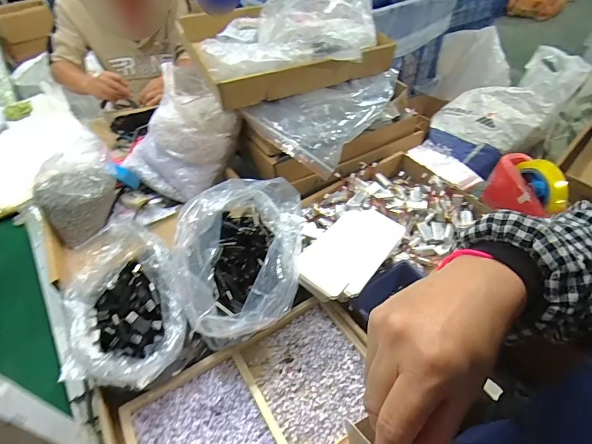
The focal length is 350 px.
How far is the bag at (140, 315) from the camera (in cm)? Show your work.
Edges: (128, 220), (128, 389)
True size ≈ 23.7 cm
Size in pixels = 389 - 220 = 169 px
Depth = focal length × true size / size in pixels = 350 × 23.7 / 169 = 49.1 cm
